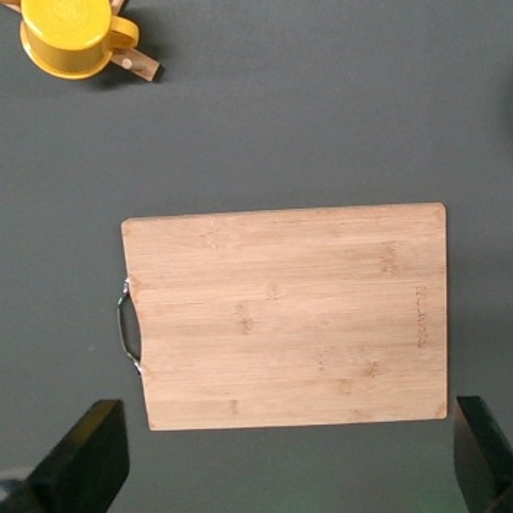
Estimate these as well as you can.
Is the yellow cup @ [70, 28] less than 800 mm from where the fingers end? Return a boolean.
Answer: true
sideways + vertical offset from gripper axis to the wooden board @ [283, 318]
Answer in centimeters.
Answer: Move the gripper 3.7 cm to the left and 7.6 cm down.
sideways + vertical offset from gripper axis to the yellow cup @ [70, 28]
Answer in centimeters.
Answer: To center the yellow cup @ [70, 28] on the tool axis, the gripper moves 19.7 cm to the left and 19.2 cm up.
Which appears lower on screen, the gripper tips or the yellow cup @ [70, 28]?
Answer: In the picture, the gripper tips appear lower than the yellow cup @ [70, 28].
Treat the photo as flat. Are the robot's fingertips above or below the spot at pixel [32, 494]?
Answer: In the photo, the robot's fingertips are above the spot at pixel [32, 494].
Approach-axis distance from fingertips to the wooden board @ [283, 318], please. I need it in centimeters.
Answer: Close to 42.3 cm.
